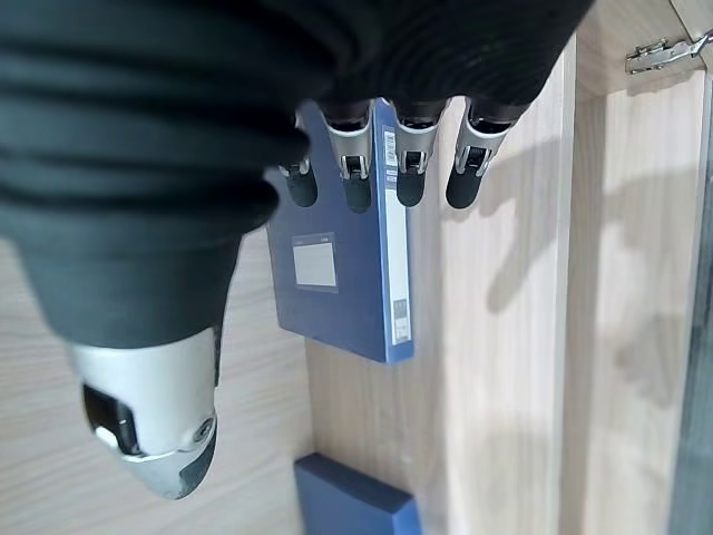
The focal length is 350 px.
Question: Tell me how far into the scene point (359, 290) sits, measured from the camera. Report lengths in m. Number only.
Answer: 0.344

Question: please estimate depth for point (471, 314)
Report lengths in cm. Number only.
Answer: 29.7

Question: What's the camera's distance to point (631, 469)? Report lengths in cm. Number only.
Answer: 55.6

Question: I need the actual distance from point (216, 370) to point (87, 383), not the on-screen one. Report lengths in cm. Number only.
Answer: 2.2

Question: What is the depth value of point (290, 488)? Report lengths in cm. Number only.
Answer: 53.4

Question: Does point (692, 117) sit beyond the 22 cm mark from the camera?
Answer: yes

